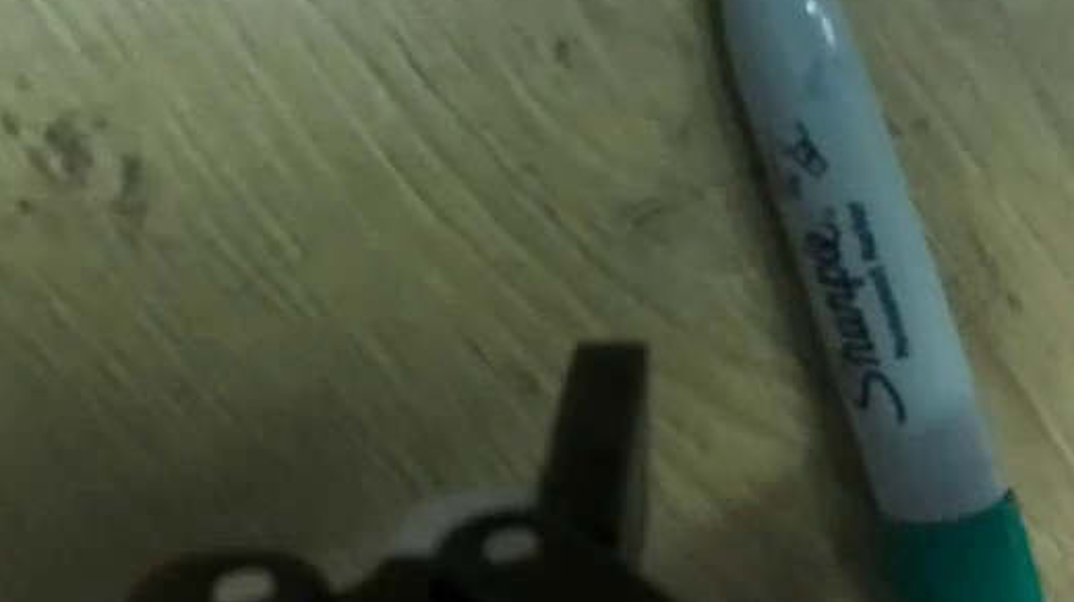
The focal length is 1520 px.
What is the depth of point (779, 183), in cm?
22.8
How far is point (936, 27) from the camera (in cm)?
23.7
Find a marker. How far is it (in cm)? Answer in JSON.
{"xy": [961, 563], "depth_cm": 23.7}
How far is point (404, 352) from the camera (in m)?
0.23
